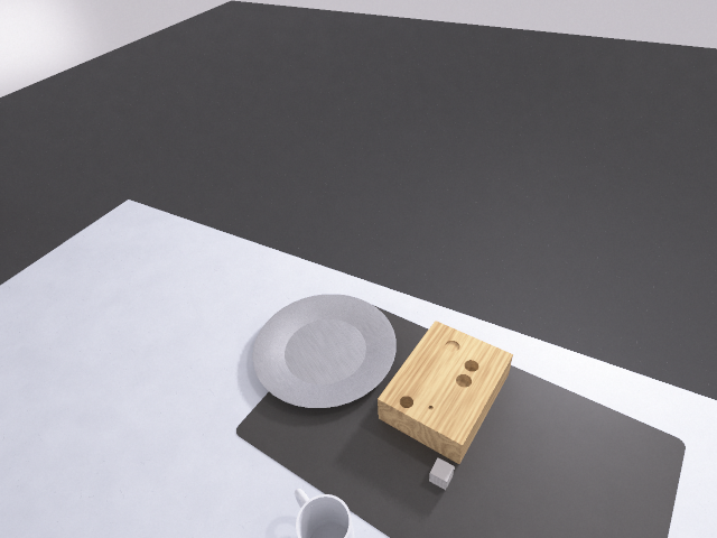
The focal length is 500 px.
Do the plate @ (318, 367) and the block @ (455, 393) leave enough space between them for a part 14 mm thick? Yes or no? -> Yes.
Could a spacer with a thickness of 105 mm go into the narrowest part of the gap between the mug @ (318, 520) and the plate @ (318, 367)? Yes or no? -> Yes.
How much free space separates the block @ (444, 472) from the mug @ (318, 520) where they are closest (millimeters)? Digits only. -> 131
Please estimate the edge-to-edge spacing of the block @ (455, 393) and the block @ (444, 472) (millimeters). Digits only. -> 19
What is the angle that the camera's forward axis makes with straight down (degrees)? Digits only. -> 48
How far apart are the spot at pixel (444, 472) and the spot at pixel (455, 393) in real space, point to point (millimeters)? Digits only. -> 116
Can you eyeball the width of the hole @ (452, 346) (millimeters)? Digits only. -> 24
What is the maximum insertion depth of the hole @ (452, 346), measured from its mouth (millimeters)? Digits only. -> 4
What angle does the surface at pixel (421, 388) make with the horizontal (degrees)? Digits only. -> 0
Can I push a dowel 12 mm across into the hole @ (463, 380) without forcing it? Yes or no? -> Yes.
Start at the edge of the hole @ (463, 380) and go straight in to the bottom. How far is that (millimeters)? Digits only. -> 15
